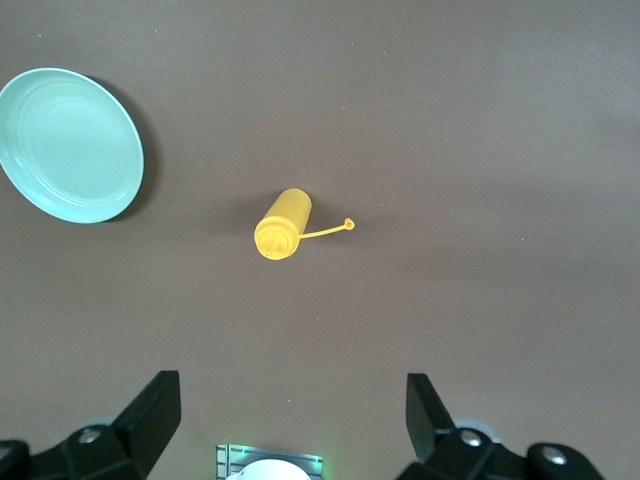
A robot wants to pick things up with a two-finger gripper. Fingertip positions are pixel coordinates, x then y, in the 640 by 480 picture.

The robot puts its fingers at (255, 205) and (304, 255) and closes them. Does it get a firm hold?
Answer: Yes

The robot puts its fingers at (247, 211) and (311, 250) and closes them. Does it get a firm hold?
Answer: Yes

